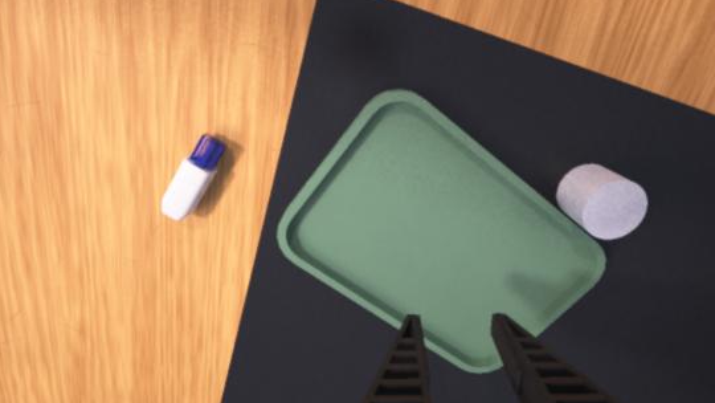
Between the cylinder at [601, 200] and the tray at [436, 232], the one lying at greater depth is the tray.
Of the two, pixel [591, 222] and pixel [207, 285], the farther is pixel [207, 285].
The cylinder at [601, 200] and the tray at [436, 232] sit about 8.4cm from each other.
